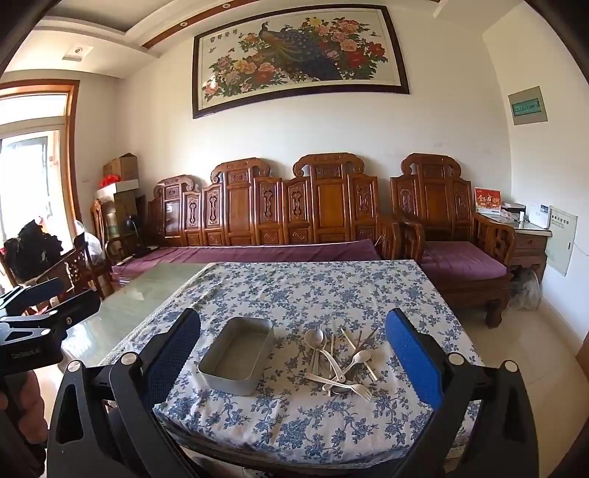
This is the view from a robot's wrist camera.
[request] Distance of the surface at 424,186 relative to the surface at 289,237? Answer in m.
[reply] 1.10
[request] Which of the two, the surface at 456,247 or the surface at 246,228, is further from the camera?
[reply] surface at 246,228
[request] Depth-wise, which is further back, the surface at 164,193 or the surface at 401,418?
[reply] surface at 164,193
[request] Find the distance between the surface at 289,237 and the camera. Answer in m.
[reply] 1.69
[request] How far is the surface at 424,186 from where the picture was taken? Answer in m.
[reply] 1.44
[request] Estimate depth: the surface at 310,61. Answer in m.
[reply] 1.34
